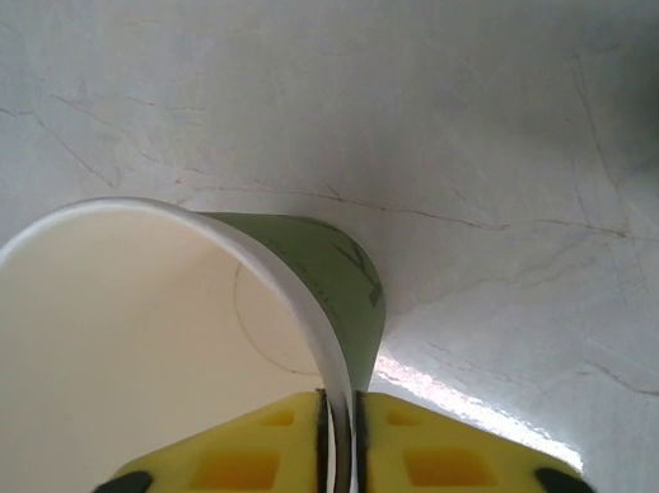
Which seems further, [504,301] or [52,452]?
[504,301]

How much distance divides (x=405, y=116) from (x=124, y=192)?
0.444 ft

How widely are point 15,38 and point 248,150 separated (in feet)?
0.460

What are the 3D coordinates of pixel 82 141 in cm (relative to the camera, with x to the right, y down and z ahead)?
(-11.7, -5.0, 23.5)

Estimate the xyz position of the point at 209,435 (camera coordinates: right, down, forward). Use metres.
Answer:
(-0.018, 0.027, 0.074)

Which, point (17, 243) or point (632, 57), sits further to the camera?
point (632, 57)

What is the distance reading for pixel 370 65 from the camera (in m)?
0.178

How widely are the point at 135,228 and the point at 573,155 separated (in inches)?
5.23

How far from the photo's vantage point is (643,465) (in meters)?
0.168

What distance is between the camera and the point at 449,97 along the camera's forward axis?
0.170m

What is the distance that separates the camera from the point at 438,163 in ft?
0.574

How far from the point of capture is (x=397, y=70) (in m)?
0.174

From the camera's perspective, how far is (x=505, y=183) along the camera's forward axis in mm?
168

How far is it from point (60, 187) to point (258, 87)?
0.398 feet

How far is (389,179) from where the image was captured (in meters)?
0.183

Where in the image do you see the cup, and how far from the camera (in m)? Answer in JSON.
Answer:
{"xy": [122, 343], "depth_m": 0.139}

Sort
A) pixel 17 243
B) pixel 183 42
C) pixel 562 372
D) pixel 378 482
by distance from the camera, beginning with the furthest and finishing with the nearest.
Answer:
pixel 183 42 → pixel 562 372 → pixel 17 243 → pixel 378 482

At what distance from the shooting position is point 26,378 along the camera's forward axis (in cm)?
11.7
